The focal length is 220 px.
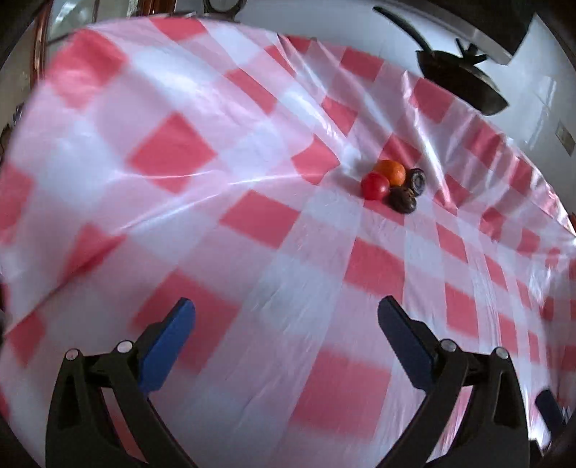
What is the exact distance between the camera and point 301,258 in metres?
0.173

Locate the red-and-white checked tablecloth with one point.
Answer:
[252,223]

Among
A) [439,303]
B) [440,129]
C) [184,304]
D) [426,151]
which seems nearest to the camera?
[184,304]

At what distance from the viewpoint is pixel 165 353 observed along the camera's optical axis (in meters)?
0.071

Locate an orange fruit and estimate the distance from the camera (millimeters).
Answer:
(389, 170), 259 millimeters

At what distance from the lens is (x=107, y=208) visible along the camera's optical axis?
0.403ft

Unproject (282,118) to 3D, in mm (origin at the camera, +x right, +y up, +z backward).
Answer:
(-6, 115, -199)

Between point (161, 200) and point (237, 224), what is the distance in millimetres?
68

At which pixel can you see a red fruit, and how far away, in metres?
(375, 185), 0.241 metres

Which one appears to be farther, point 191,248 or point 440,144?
point 440,144

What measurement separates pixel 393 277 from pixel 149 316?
193 millimetres

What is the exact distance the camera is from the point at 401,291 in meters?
0.170

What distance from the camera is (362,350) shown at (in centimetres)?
12.9

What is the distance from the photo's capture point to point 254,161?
0.668 feet

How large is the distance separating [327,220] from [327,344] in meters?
0.118

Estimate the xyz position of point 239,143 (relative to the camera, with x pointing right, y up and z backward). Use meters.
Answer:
(-0.042, 0.079, -0.179)

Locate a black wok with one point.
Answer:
(458, 82)

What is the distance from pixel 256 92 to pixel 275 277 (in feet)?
0.555

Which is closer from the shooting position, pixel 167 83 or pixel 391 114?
pixel 167 83

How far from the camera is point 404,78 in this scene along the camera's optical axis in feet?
0.720

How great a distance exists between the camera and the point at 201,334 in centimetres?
11.7
